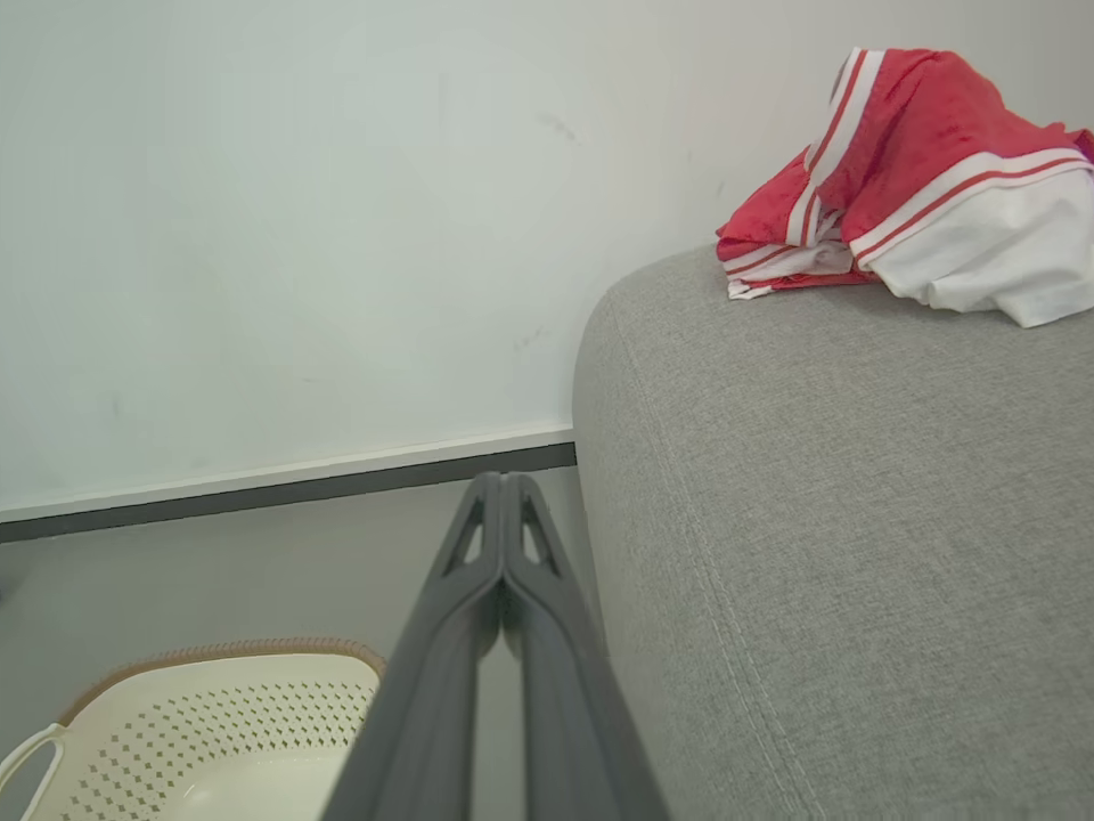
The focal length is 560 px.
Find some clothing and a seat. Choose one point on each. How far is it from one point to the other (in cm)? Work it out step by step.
Clothing: pixel (909, 194), depth ≈ 27.6 cm
Seat: pixel (899, 549), depth ≈ 20.4 cm
Gap in the image plane ≈ 17.9 cm
Depth gap = 27.6 − 20.4 = 7.2 cm
Distance = √(gap in the image plane² + depth gap²) = √(17.9² + 7.2²) = 19.3 cm
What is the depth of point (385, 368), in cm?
72.0
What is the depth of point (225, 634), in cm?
68.6
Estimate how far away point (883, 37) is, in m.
0.492
